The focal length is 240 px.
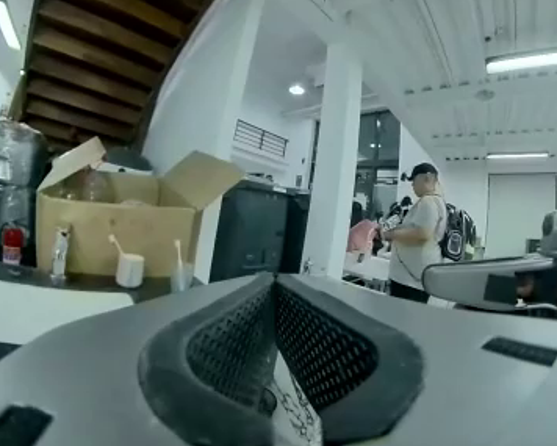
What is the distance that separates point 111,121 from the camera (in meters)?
2.03

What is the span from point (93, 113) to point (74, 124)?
0.23 metres

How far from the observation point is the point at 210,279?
144.9 centimetres

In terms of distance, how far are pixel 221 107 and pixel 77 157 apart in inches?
29.88

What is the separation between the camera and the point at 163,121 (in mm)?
1977

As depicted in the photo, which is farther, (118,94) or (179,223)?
(118,94)

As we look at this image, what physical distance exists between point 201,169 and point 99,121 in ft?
6.23

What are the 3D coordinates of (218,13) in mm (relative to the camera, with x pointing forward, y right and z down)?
(1442, -519, -1730)

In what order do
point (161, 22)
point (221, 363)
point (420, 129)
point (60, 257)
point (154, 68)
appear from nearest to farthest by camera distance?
1. point (221, 363)
2. point (60, 257)
3. point (161, 22)
4. point (154, 68)
5. point (420, 129)

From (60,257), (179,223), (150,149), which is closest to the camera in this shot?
(60,257)

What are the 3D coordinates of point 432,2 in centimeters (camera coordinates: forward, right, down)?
(114.1, 127.3, -163.8)

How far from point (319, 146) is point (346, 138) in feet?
0.73

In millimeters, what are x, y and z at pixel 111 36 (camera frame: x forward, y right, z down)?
(1222, -1335, -1368)

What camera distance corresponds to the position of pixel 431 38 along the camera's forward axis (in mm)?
1553

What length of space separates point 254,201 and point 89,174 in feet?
3.04

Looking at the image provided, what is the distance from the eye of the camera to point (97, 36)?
1179 millimetres

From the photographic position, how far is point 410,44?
1.72 metres

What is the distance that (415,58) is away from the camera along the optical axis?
191.6 cm

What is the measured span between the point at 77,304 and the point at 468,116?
15.080 feet

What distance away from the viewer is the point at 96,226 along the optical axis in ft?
2.17

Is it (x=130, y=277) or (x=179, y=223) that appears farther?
(x=179, y=223)

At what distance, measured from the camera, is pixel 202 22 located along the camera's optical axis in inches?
61.26

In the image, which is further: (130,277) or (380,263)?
(380,263)
